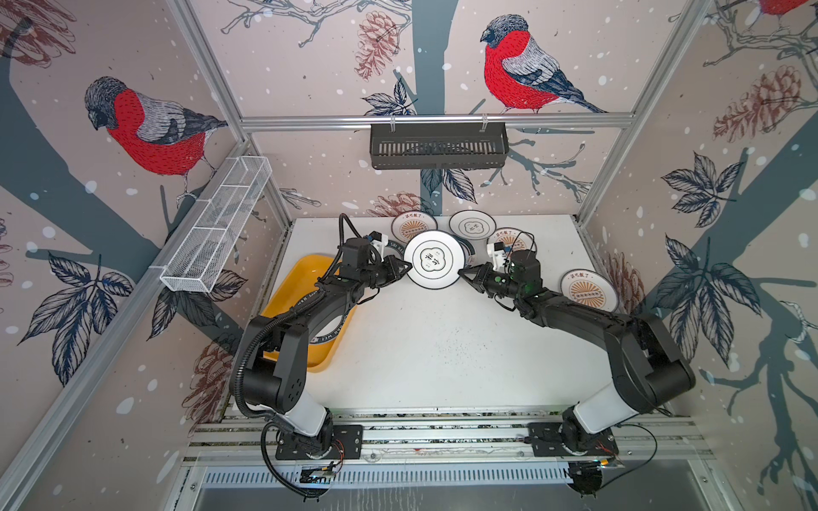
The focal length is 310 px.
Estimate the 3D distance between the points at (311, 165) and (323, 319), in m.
0.690
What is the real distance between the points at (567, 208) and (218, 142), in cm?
121.9
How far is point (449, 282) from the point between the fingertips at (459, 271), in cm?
4.1
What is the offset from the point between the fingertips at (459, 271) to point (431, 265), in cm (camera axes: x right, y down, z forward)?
-7.6, -1.6, 1.3
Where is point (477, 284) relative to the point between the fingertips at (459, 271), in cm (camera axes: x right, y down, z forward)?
3.5, 2.4, -8.8
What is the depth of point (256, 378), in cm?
45.6
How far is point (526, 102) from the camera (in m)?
0.935
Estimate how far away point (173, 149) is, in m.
0.726
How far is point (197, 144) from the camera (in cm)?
80.5
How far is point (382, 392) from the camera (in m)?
0.831
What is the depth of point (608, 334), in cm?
48.0
